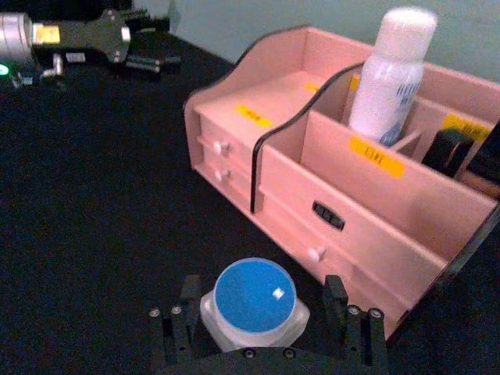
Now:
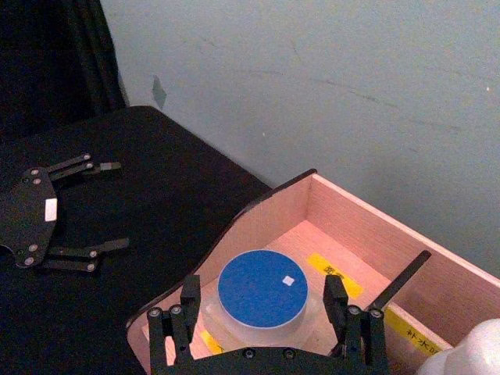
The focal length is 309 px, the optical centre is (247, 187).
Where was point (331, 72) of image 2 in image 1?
out of view
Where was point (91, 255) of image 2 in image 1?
[156, 63]
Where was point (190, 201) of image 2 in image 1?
hidden
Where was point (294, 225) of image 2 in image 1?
[292, 73]
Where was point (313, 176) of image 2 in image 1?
[309, 29]
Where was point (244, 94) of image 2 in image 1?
[252, 2]
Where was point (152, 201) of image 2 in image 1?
[176, 89]
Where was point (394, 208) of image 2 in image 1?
hidden
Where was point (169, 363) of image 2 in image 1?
[213, 121]
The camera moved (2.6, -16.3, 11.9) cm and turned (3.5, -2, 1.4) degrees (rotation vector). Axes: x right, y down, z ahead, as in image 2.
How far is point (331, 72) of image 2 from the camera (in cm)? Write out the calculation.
In image 1: out of view, so can't triangulate
Estimated depth ≈ 31.7 cm
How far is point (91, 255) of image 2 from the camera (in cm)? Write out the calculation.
In image 1: (156, 63)
Lens distortion: small
Corrected for the turn = (156, 63) rotated by (-3.5, 2, -1.4) degrees = (167, 88)
Shift in y = 88 - 255 = -167 px
Pixels from centre = 88 - 187 = -99 px
Depth = (focal length * move down - pixels from centre * move ahead) / shift = (309 * (-16.3) - (-99) * 11.9) / (-167) = (-5036.7 - (-1178.1)) / (-167) = -3858.6 / (-167) = 23.1 cm
